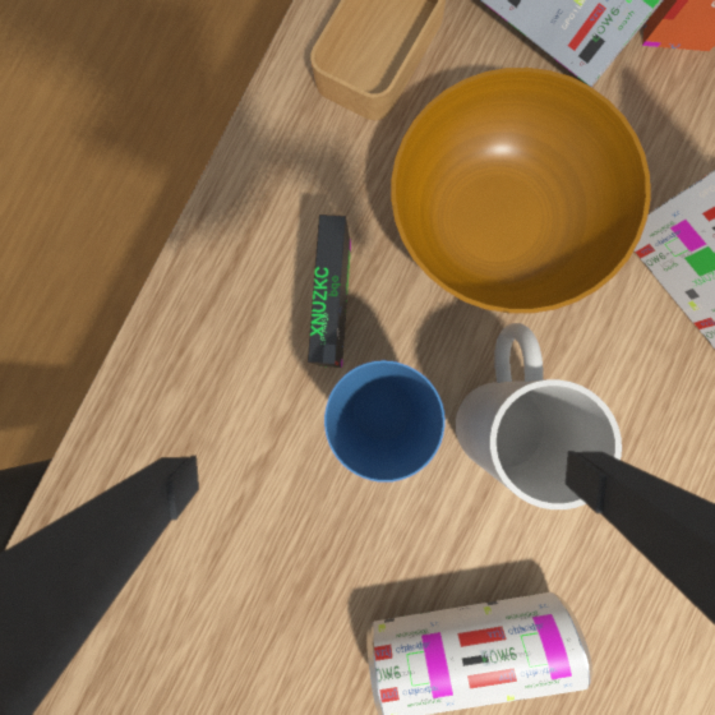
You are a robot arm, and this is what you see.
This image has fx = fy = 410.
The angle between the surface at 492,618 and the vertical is 19 degrees.
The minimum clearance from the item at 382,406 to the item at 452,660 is 11.1 cm.
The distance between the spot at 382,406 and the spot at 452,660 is 16.5 cm.
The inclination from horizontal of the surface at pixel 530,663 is 12 degrees.
